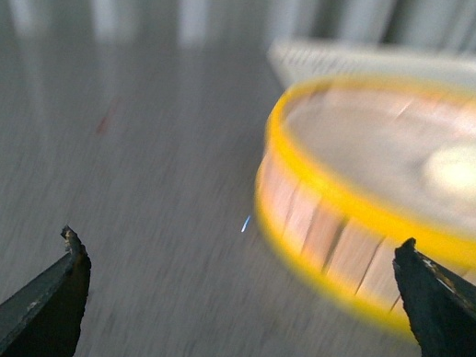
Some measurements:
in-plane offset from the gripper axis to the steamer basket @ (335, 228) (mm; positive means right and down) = 58, 50
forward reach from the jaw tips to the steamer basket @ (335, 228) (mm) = 74
